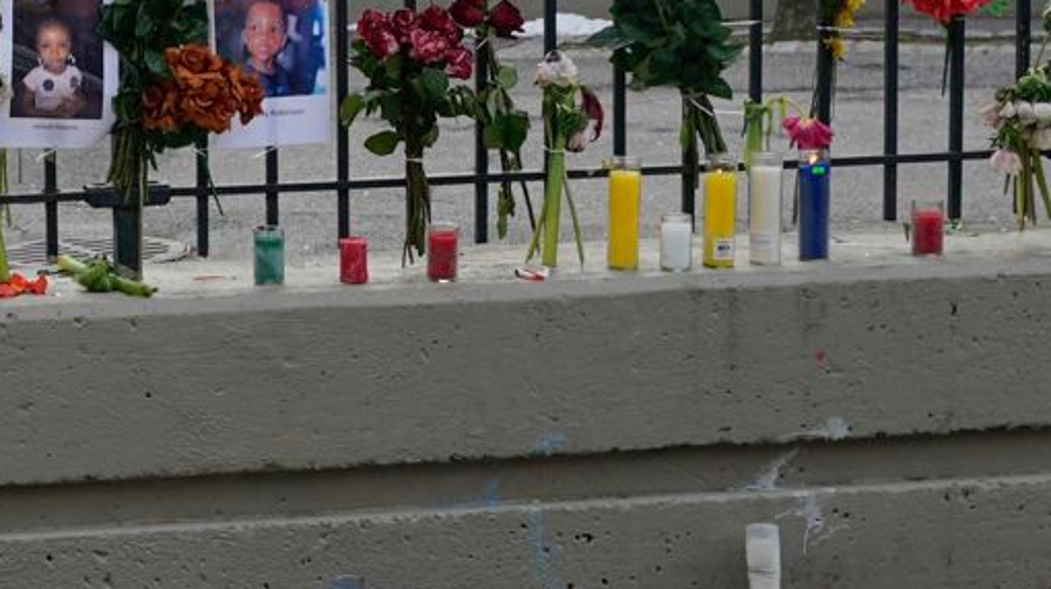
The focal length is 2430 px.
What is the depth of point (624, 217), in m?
4.469
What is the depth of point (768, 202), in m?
4.543
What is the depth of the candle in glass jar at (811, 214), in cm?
452.7
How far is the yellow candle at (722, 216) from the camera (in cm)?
450.8
